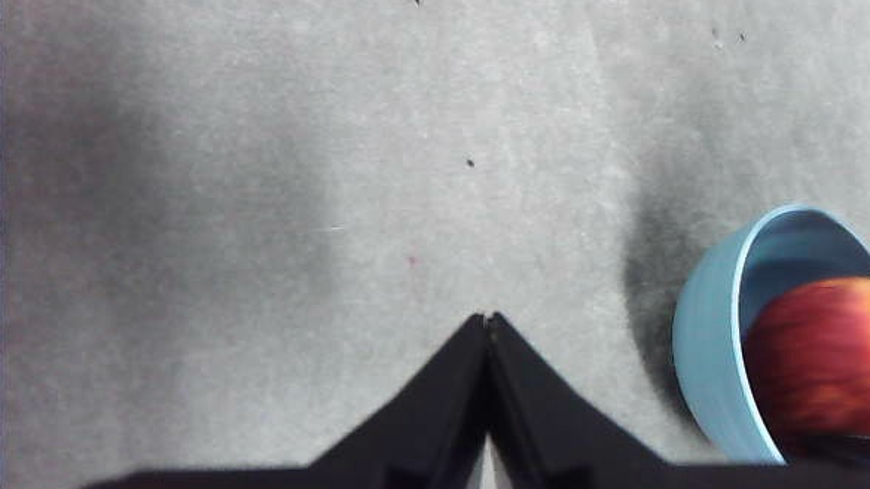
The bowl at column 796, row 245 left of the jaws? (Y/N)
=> N
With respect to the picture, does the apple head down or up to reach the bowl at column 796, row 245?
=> up
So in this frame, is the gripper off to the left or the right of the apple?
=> left
